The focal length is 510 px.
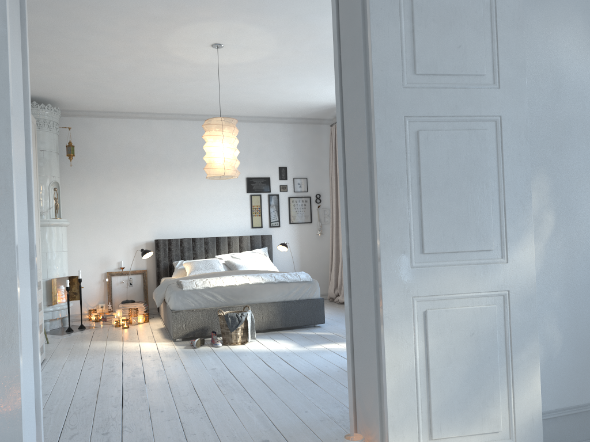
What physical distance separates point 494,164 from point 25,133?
6.06ft

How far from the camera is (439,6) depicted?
2.06 m

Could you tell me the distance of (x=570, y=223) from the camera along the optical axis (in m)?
2.40

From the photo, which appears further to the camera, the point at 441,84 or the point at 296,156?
the point at 296,156

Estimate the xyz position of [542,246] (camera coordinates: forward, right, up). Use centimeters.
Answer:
(235, 114, -7)

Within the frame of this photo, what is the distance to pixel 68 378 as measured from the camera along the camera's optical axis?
154 inches

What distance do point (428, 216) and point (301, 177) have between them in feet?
19.5

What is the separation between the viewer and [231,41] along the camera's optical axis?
4646 millimetres

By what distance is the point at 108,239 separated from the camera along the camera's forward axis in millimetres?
7008

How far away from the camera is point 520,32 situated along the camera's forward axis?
83.4 inches

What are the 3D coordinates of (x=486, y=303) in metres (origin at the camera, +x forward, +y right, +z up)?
(2.08, 0.78, -0.30)

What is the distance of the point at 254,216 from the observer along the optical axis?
7.66m

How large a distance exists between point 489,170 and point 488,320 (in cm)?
61

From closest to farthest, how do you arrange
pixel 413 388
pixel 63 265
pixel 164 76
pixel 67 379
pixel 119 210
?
pixel 413 388 → pixel 67 379 → pixel 164 76 → pixel 63 265 → pixel 119 210

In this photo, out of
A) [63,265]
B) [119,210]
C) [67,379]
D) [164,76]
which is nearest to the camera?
[67,379]

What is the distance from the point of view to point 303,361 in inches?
164

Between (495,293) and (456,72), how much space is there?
2.99 feet

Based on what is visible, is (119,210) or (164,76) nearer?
(164,76)

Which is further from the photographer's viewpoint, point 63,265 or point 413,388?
point 63,265

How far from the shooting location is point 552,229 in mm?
2369

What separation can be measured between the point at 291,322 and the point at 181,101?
322 centimetres

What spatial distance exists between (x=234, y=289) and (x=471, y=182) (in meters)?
3.61

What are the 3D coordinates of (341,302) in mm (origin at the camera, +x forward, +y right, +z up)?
(7374, 669, -1041)
